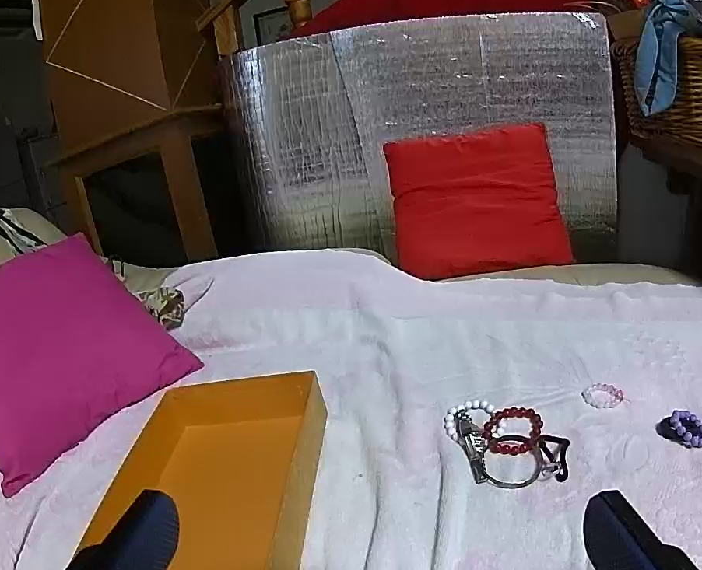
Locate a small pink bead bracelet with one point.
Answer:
(601, 397)

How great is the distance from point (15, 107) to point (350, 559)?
553.1 centimetres

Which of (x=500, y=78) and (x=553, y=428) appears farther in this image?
(x=500, y=78)

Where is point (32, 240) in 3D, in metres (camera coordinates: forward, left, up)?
(0.976, 0.774, 0.137)

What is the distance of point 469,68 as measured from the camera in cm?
109.8

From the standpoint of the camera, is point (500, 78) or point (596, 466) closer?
point (596, 466)

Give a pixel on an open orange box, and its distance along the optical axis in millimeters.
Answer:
[215,524], 413 millimeters

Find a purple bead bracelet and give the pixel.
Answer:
[683,428]

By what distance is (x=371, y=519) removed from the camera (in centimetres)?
39.5

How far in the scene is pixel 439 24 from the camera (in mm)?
1061

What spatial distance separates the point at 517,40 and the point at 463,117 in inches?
10.03

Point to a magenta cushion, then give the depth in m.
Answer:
[44, 345], 0.624 m

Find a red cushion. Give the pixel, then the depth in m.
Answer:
[475, 197], 1.067 m

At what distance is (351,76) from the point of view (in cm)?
115.5

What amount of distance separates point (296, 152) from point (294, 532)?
1.06 meters

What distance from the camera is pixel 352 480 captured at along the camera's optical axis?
0.45m

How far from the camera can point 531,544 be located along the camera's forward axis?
1.074ft

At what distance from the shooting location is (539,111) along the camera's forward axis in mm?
1100

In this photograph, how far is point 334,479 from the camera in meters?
0.46

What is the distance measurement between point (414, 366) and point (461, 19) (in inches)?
35.80

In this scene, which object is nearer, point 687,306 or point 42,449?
point 42,449

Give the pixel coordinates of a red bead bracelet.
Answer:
(514, 432)

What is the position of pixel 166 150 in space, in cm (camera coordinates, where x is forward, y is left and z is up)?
(108.9, 45.3, 34.3)
